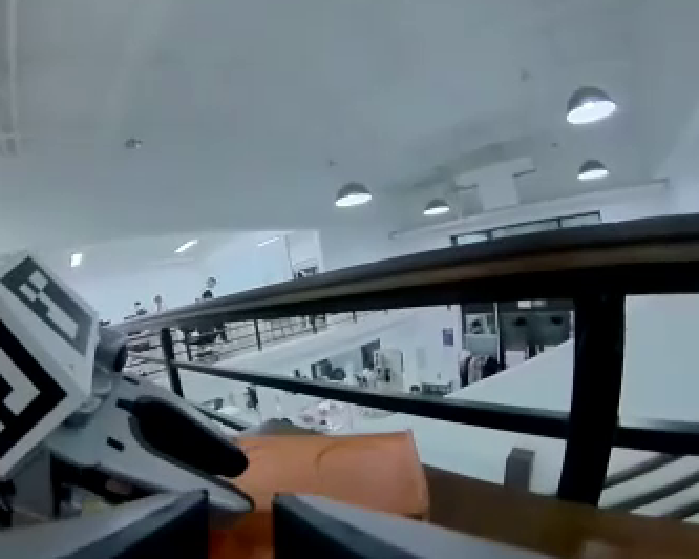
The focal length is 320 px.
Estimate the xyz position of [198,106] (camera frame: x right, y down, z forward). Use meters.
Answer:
(-1.585, -2.070, 3.249)

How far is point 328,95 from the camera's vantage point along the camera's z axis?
150.23 inches

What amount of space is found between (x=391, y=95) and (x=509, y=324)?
5.364 m

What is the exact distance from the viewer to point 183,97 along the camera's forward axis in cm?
301.9

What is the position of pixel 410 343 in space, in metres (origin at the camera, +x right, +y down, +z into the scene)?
(1.413, 1.414, 7.317)

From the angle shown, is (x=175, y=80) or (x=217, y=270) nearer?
(x=175, y=80)

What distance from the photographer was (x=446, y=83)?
3.935 metres

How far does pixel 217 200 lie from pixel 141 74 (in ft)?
6.954

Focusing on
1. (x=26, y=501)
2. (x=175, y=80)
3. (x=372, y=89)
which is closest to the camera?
(x=26, y=501)

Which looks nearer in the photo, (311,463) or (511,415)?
(311,463)

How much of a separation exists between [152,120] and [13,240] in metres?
2.178

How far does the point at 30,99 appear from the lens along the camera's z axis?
1.907 metres

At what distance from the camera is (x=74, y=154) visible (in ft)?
9.127

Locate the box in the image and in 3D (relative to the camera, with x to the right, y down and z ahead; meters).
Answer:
[345,467], at (0.005, 0.196, 0.303)

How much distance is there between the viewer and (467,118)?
4886mm

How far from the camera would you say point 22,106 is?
1.890 metres

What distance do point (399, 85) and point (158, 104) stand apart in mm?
2802

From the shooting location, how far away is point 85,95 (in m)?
2.291
